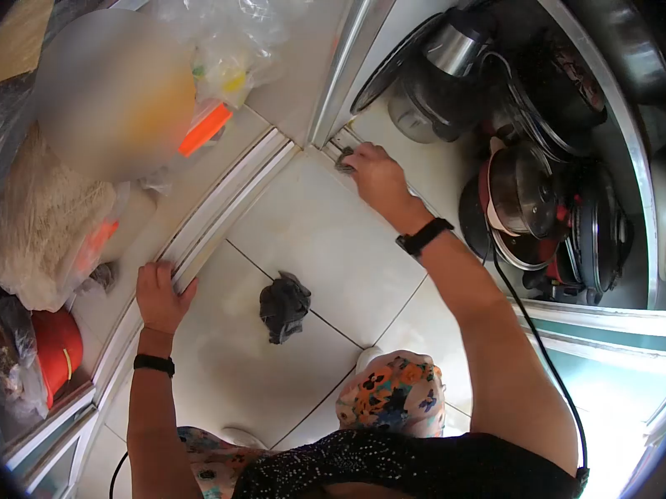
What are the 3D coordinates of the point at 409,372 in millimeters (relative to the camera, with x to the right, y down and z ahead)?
(90, 147, 270)

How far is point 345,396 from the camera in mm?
295

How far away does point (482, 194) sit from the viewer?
38.3 cm

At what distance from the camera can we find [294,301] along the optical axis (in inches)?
21.12

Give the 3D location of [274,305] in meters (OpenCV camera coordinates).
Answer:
(-0.126, 0.121, 0.535)

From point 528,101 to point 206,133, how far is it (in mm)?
544

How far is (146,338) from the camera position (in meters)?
0.323

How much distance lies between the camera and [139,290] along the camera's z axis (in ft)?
1.115

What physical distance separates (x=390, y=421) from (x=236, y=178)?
16.76 inches

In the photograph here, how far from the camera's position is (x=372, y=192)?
36.6 cm

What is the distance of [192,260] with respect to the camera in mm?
391

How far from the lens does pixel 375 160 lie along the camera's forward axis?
0.373 metres

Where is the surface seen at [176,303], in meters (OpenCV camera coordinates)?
(-0.256, 0.092, 0.360)

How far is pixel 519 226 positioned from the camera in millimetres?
366
